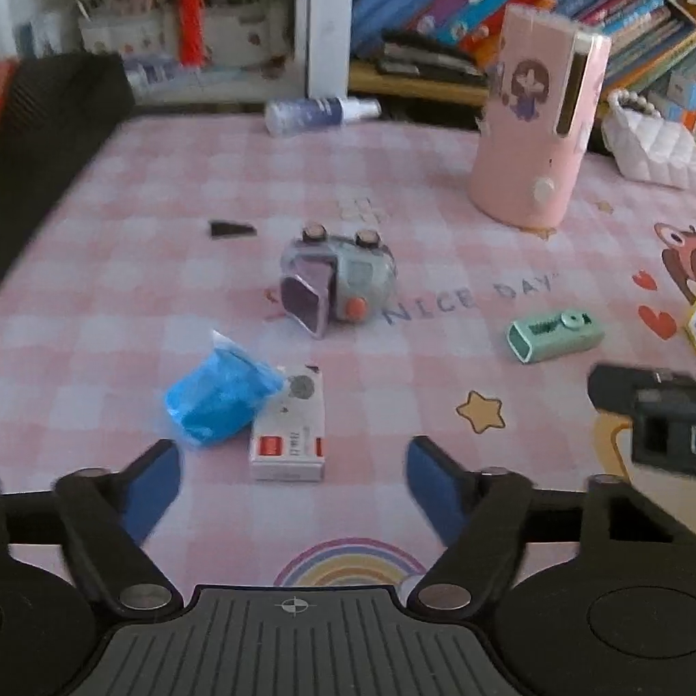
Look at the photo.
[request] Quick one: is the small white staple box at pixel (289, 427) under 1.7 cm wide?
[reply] No.
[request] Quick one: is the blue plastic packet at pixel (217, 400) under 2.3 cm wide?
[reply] No.
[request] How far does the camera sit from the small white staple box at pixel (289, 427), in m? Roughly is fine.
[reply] 0.22 m.
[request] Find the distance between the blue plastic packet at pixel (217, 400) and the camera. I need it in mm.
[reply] 214 mm.
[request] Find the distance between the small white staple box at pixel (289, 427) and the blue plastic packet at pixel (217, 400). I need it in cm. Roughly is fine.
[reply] 3 cm.
